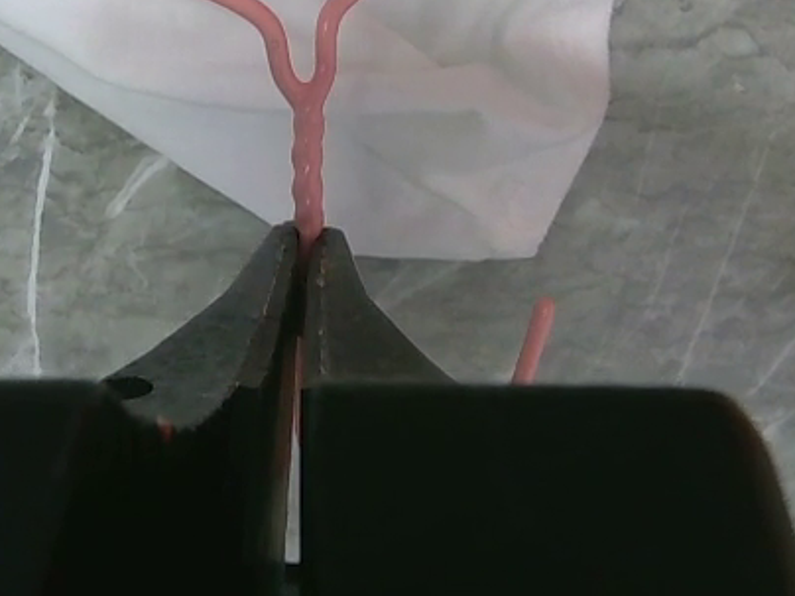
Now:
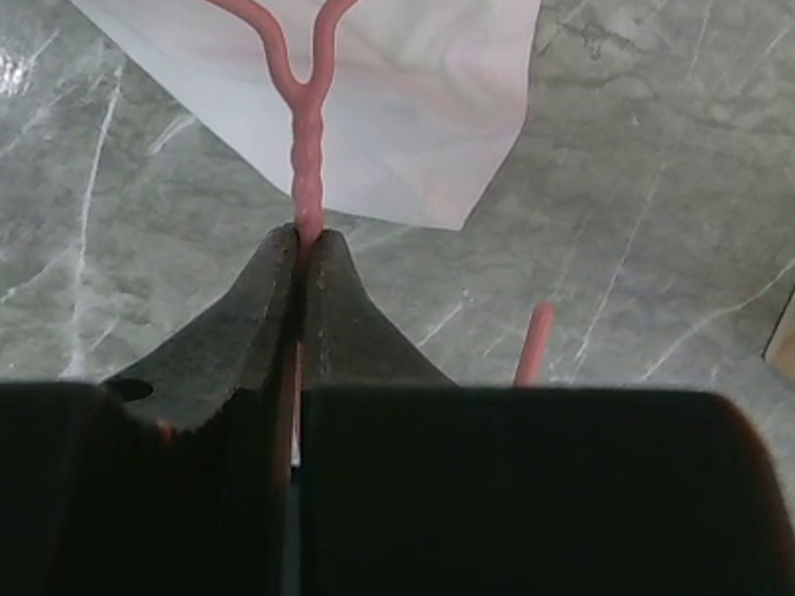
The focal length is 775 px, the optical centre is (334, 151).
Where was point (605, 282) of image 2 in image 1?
[706, 287]
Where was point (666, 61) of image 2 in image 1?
[772, 3]
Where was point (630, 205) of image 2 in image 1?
[734, 190]
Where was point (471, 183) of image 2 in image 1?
[546, 197]
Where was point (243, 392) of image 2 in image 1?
on the gripper
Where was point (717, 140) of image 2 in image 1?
out of view
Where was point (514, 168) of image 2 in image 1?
[592, 165]
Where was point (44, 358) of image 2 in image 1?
hidden
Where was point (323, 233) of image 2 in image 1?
on the gripper
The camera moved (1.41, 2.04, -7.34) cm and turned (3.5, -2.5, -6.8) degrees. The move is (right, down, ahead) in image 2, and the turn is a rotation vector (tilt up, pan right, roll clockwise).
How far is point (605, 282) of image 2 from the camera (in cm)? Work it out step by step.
In image 1: (706, 287)
Lens distortion: small
Corrected for the turn = (706, 287) rotated by (-3.5, 2.5, 6.8) degrees = (732, 387)
Shift in x = 732 - 605 = 127 px
Pixels from centre = 732 - 334 = 398 px
Depth = (focal length * move right - pixels from centre * move ahead) / shift = (775 * 1.41 - 398 * (-7.34)) / 127 = (1092.75 - (-2921.32)) / 127 = 4014.07 / 127 = 31.6 cm
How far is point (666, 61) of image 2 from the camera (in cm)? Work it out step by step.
In image 1: (772, 3)
Lens distortion: small
Corrected for the turn = (772, 3) rotated by (-3.5, 2.5, 6.8) degrees = (826, 104)
Shift in x = 826 - 666 = 160 px
Pixels from centre = 826 - 334 = 492 px
Depth = (focal length * move right - pixels from centre * move ahead) / shift = (775 * 1.41 - 492 * (-7.34)) / 160 = (1092.75 - (-3611.28)) / 160 = 4704.03 / 160 = 29.4 cm
